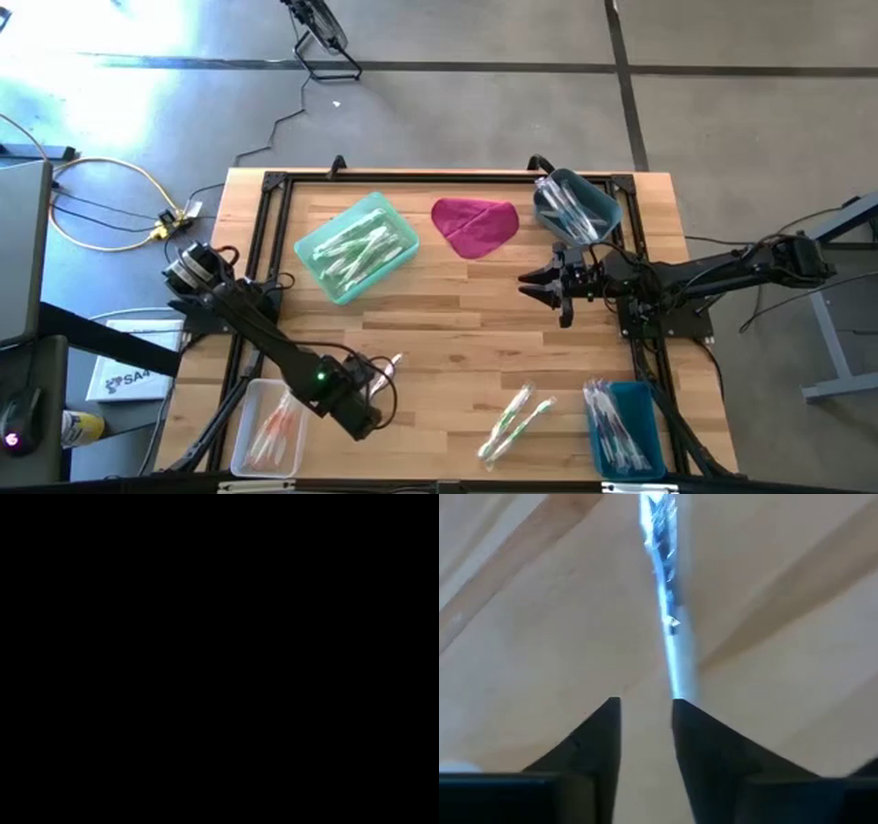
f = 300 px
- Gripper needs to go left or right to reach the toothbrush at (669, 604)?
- To grasp the toothbrush at (669, 604), the jaws have to slide right.
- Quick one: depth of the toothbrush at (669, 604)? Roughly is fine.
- From the lens, the toothbrush at (669, 604) is about 15 centimeters away.
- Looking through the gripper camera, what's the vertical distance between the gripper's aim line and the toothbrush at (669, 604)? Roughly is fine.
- In the eye-in-hand camera, the up/down gap between the gripper's aim and the toothbrush at (669, 604) is 3 centimeters up.
